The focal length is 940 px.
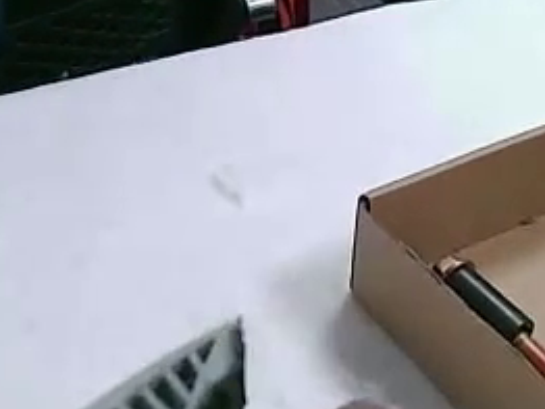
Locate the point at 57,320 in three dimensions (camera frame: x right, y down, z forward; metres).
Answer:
(-0.101, 0.054, 0.450)

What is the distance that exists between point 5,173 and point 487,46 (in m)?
0.351

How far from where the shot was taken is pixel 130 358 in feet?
1.419

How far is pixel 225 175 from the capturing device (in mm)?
543

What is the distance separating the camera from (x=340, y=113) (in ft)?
1.944

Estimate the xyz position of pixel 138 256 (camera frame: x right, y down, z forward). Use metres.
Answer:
(-0.069, 0.027, 0.488)

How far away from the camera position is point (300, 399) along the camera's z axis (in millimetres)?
417

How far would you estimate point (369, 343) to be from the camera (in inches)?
17.50

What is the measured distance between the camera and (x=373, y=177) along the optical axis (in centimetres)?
54.3

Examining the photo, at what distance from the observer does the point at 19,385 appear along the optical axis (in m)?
0.417

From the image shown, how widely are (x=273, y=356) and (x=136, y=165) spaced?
6.57 inches

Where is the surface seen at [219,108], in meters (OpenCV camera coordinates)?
(-0.034, -0.061, 0.598)

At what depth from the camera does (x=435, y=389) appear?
1.397 feet

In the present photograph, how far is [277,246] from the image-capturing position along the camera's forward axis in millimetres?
495

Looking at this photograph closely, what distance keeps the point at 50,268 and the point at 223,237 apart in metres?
0.089
